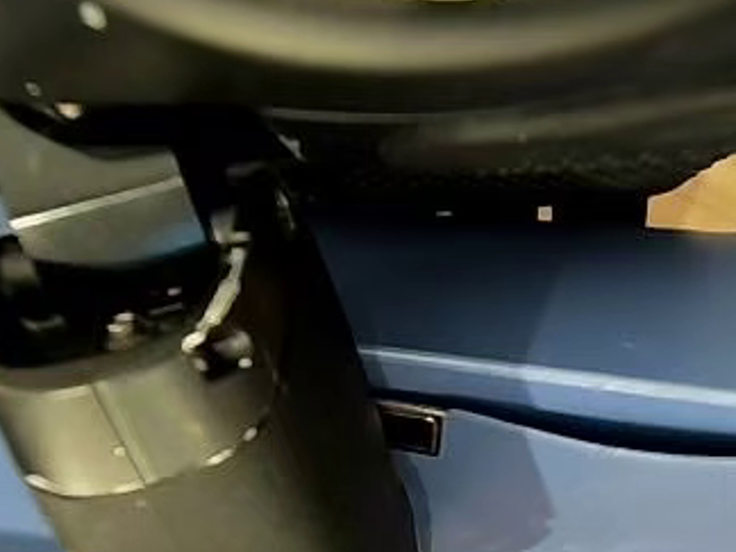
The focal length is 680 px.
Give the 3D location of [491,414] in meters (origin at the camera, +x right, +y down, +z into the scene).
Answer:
(0.015, 0.016, 0.078)

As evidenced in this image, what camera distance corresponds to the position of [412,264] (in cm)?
8.8

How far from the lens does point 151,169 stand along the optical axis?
0.053 m

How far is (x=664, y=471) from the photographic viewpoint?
77mm

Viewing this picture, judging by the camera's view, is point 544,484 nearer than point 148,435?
No

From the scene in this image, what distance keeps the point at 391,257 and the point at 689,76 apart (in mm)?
45

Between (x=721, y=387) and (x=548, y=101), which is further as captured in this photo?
(x=721, y=387)

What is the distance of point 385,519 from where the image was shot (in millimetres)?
61

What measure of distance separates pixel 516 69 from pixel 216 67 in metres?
0.019

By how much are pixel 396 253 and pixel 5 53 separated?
4.8 cm

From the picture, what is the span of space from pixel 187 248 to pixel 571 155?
0.031 metres

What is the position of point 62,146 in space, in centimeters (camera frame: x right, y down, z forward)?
(-2.3, -0.9, 5.6)

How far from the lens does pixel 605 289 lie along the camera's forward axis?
3.61 inches

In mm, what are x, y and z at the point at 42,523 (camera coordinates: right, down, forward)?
(-42, 32, 88)

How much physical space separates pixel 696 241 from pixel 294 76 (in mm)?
74

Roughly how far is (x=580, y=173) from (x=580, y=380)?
0.076ft

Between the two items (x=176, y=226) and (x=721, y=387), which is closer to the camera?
(x=176, y=226)

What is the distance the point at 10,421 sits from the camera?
5.2 cm

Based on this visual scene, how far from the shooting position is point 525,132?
5.3cm

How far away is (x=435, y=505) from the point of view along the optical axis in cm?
7.9

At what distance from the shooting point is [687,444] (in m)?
0.077
